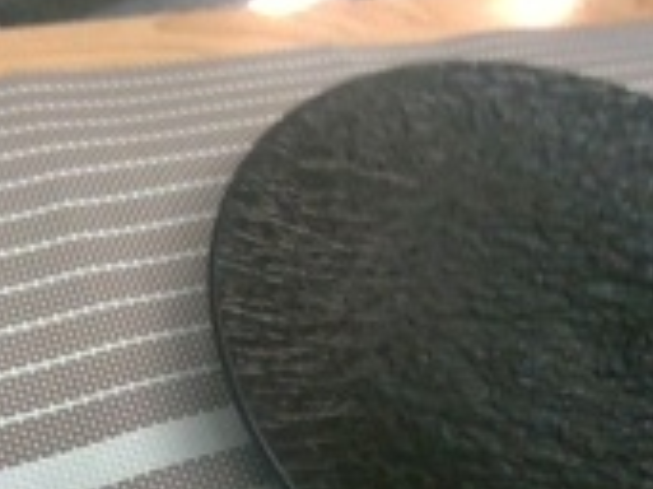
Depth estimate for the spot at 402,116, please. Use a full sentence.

Seen from the camera, the spot at 402,116 lies at a depth of 26 cm.

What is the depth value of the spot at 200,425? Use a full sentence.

The range from the camera to the spot at 200,425 is 19 cm.

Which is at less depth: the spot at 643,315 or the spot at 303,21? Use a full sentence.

Of the spot at 643,315 and the spot at 303,21, nearest the camera position is the spot at 643,315.

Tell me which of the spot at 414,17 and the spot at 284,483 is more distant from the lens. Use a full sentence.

Between the spot at 414,17 and the spot at 284,483, the more distant from the lens is the spot at 414,17.

